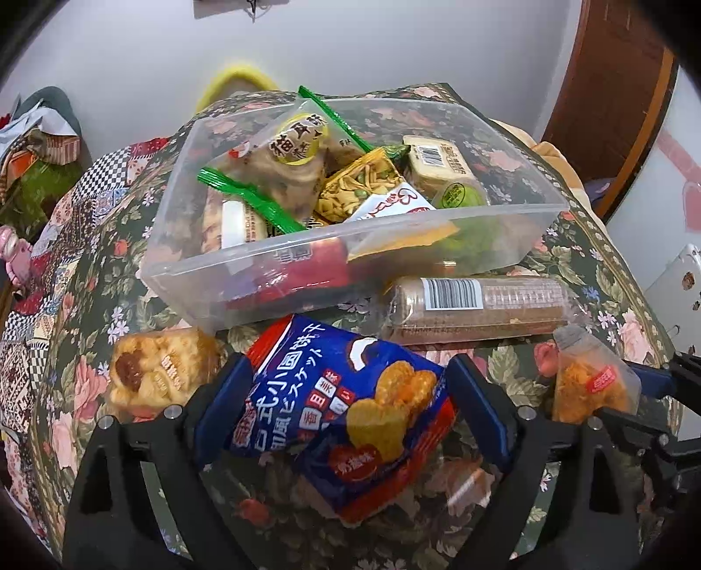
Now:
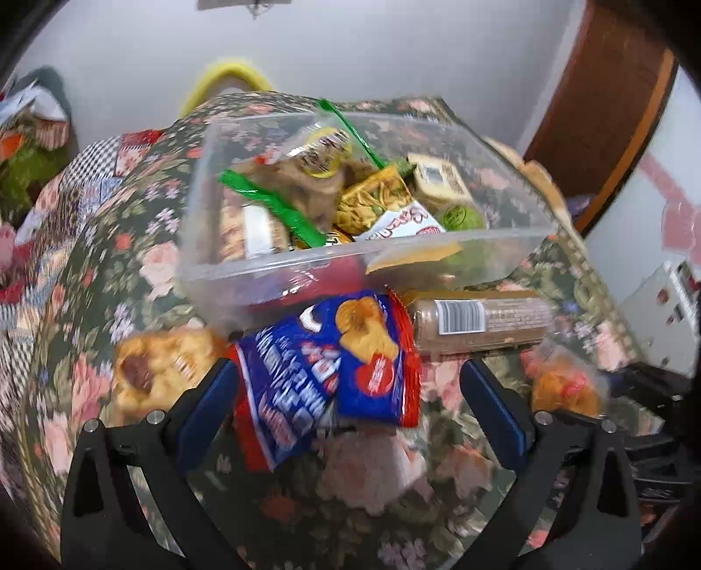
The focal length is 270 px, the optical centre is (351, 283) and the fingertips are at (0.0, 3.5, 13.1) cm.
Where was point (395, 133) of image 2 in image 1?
[399, 120]
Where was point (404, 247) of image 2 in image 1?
[387, 229]
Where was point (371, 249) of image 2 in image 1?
[348, 232]
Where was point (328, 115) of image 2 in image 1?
[304, 101]
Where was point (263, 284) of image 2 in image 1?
[239, 280]
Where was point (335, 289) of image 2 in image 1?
[318, 281]
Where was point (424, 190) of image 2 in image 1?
[420, 172]
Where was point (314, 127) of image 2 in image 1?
[290, 115]
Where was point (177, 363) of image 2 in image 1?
[164, 362]
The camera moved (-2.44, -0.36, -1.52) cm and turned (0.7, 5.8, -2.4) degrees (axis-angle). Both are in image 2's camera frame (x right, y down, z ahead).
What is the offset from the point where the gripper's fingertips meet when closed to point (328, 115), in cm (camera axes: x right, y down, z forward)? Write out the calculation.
In image 1: (304, 101)
Lens distortion: too large to triangulate
Depth by eye ≈ 16.2 cm
Right of the camera ≈ -1.6 cm
Down from the camera ≈ -11.8 cm
From the fingertips = (right, down, depth) - fingertips = (-1.6, -11.8, 16.2) - (0.0, 3.5, 13.1) = (-1.6, -15.3, 3.1) cm
If I closed now, would that point be between the fingertips? no
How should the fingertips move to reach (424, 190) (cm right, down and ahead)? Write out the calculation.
In image 1: (420, 172)
Lens distortion: small
Corrected for the turn = (420, 172) rotated by (-0.7, -5.8, 2.4) degrees = (396, 180)
Shift in x = 396 - 424 = -28 px
Pixels from centre = 396 - 351 = 45 px
Depth = (focal length * move right - pixels from centre * move ahead) / shift = (270 * (-2.44) - 45 * (-1.52)) / (-28) = (-658.8 - (-68.4)) / (-28) = -590.4 / (-28) = 21.1 cm
Right of the camera ≈ 6.1 cm
Down from the camera ≈ -7.8 cm
From the fingertips = (right, down, depth) - fingertips = (6.1, -7.8, 21.1) - (0.0, 3.5, 13.1) = (6.1, -11.3, 8.0) cm
If I closed now, would that point be between the fingertips? no
